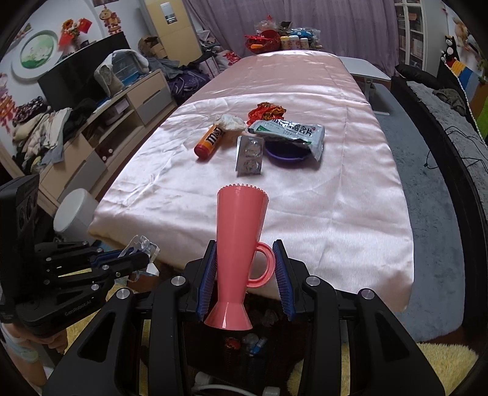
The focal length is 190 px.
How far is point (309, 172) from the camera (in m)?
0.233
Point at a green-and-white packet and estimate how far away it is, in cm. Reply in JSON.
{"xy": [288, 132], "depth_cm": 25.0}
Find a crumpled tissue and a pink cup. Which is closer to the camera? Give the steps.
Crumpled tissue: pixel (230, 122), depth ≈ 29.1 cm
Pink cup: pixel (239, 240), depth ≈ 10.9 cm
Compare the depths: 10.9 < 29.1
Answer: pink cup
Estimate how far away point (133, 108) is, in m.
1.264
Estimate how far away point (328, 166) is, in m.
0.231
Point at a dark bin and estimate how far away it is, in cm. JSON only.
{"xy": [244, 344], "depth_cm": 40.7}
